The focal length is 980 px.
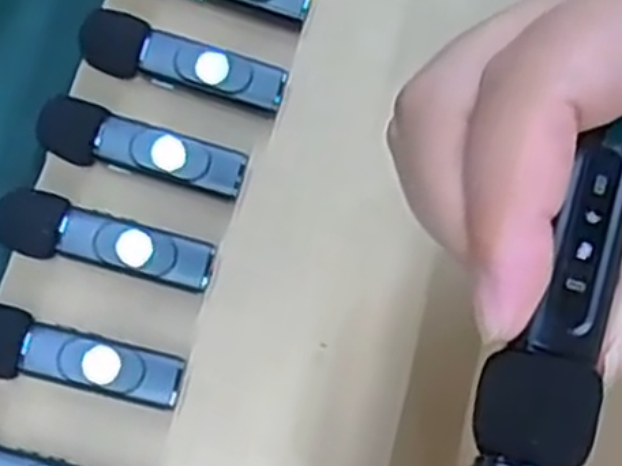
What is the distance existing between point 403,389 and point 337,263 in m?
0.04

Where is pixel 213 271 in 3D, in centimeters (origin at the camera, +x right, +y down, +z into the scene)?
(-2.9, 1.1, 29.3)

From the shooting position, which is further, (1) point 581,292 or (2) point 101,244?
(2) point 101,244

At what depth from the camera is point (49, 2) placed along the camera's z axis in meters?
0.31

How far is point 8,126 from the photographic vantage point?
0.972 feet

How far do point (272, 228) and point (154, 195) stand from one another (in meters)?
0.04

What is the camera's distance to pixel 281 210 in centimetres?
29.9

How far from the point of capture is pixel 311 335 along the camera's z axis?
291 mm

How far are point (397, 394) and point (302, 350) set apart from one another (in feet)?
0.10

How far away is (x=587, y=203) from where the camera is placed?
0.18m

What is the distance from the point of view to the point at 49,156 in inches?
11.53

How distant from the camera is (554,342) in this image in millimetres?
170

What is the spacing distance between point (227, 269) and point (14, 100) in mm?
85

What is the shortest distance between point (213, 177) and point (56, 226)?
0.158ft

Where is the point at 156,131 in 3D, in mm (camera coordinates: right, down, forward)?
(-46, -30, 290)

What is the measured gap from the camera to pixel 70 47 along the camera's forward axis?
29.9cm

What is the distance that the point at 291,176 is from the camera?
30.3 centimetres

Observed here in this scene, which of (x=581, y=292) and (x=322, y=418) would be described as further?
(x=322, y=418)

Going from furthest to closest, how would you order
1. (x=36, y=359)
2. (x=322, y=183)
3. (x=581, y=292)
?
(x=322, y=183), (x=36, y=359), (x=581, y=292)

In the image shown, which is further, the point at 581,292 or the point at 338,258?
the point at 338,258

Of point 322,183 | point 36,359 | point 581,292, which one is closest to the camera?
point 581,292

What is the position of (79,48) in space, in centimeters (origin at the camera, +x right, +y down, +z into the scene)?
(-7.2, -5.7, 29.9)

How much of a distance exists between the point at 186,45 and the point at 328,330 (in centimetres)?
9.7
